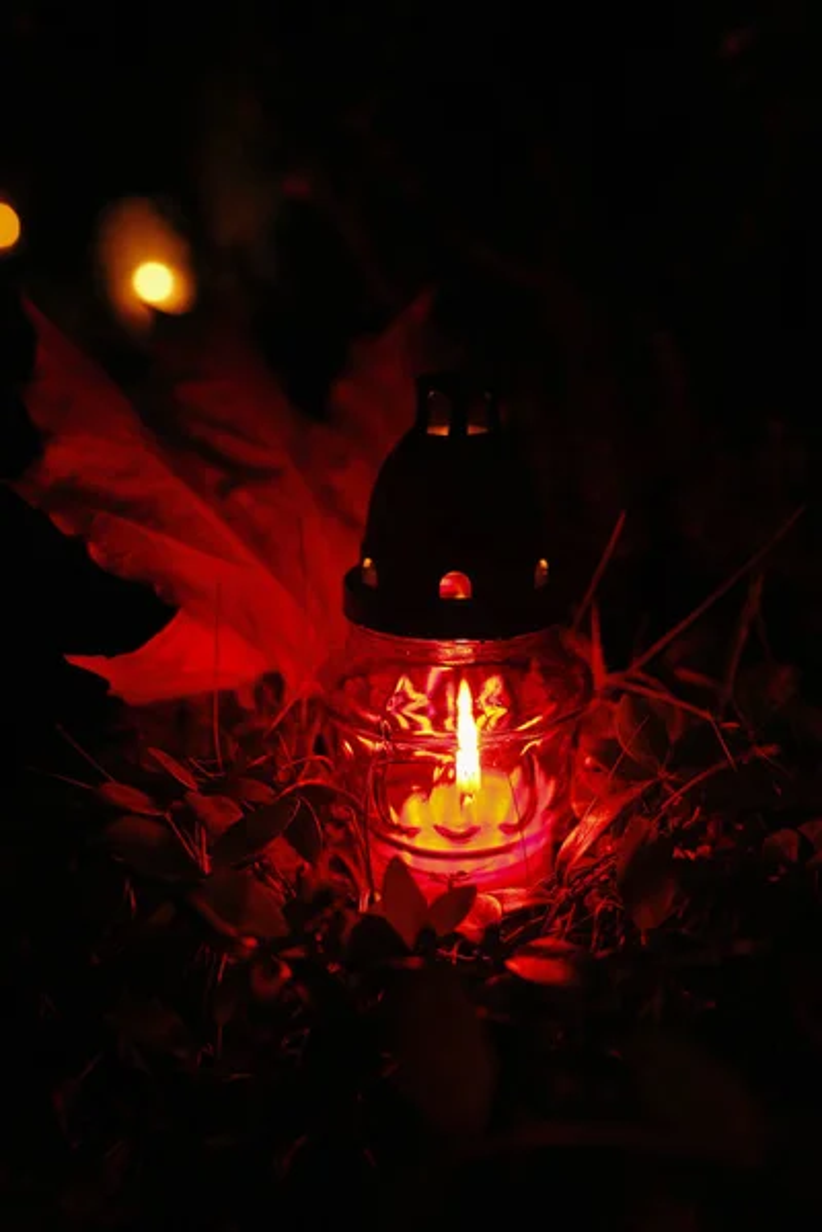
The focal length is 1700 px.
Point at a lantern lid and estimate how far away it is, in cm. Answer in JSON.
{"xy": [453, 528], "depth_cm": 47.4}
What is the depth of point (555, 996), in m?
0.43
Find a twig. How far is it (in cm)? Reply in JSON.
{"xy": [216, 682], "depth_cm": 53.8}
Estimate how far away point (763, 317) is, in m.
0.60
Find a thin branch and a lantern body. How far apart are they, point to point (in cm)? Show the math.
Thin branch: at (716, 594), depth ≈ 53.2 cm
Lantern body: at (457, 752), depth ≈ 51.1 cm
Difference in the image plane ≈ 9.5 cm
Depth difference = 53.2 - 51.1 = 2.1 cm
Straight-line distance = √(difference in the image plane² + depth difference²) = √(9.5² + 2.1²) = 9.7 cm
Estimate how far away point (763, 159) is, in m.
0.57
